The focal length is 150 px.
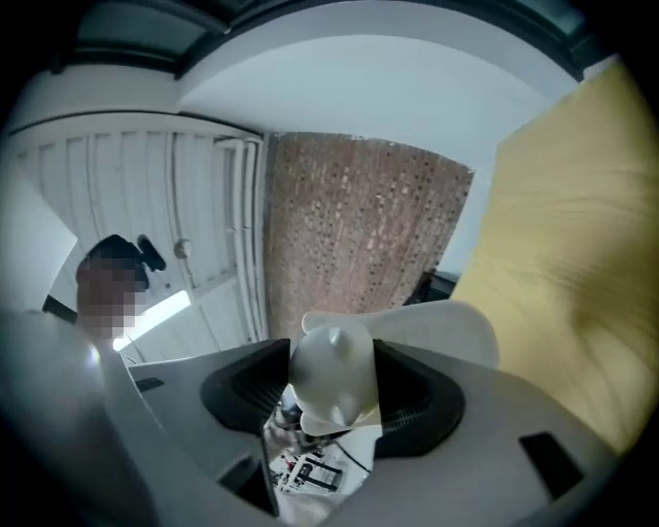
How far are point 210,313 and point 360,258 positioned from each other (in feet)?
7.939

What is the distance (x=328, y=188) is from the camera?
157.8cm

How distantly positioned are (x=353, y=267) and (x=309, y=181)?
1.108 metres

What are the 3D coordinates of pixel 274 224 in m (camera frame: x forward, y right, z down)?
(2.038, -0.764, -0.535)

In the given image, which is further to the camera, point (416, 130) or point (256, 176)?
point (256, 176)

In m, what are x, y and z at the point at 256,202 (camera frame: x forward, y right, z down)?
(1.846, -0.953, -0.803)

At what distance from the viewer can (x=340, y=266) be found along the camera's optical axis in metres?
1.894

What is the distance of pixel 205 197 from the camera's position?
4.884ft

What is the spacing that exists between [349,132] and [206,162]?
160.1cm

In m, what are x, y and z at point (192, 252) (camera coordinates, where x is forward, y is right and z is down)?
(1.562, -1.713, -0.139)

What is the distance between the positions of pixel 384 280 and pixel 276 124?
2.073 meters

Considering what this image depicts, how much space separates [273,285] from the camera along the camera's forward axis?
2525mm

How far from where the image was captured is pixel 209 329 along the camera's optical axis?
209.4 centimetres

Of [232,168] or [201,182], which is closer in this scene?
[201,182]

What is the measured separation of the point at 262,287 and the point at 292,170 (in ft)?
6.248

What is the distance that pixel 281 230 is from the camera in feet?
6.635

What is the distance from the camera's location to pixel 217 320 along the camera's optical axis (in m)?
2.243

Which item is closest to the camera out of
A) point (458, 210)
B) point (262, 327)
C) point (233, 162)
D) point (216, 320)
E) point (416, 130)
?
point (416, 130)

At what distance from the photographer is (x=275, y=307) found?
2748 millimetres

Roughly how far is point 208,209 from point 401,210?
7.259ft

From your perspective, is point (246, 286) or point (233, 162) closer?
point (233, 162)

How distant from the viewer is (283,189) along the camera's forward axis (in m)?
1.778

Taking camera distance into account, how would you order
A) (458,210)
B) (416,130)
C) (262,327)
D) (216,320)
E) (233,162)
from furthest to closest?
(262,327) → (216,320) → (233,162) → (458,210) → (416,130)
